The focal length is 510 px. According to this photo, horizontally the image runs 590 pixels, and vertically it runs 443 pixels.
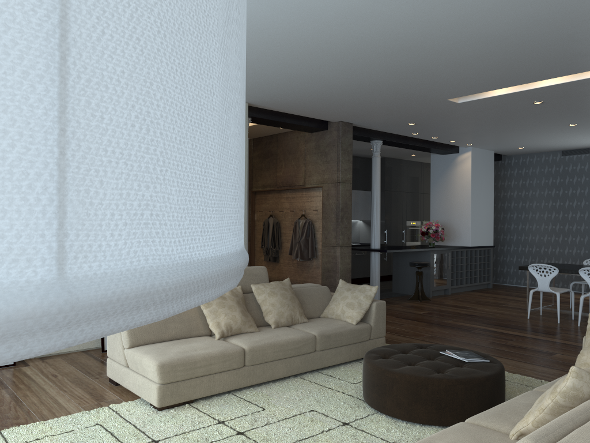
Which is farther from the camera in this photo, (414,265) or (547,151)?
(547,151)

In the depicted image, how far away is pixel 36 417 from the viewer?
3608 mm

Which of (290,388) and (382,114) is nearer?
(290,388)

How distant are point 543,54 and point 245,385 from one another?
159 inches

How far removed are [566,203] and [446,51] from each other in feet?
25.0

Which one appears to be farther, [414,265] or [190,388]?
[414,265]

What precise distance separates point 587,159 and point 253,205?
6957 millimetres

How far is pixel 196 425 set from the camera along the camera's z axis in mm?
3447

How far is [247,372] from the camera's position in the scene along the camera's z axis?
418 centimetres

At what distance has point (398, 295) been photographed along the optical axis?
391 inches

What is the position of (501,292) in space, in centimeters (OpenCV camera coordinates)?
(428, 146, 1058)

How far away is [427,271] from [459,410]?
21.3 feet

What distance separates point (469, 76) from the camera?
5545 mm

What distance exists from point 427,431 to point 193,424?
1571 millimetres

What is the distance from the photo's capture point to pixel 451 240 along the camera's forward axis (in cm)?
1089

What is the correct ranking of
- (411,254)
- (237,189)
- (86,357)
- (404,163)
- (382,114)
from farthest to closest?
(404,163)
(411,254)
(382,114)
(86,357)
(237,189)

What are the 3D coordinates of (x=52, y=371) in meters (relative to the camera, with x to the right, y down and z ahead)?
(-2.24, 1.38, 4.72)

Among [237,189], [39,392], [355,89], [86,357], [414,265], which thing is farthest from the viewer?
[414,265]

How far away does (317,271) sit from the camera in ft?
28.1

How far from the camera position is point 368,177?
41.0 ft

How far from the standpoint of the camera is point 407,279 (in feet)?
33.1

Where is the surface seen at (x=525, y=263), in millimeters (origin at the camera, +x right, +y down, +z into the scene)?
(5190, 955, 11521)

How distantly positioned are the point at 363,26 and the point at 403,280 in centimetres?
680
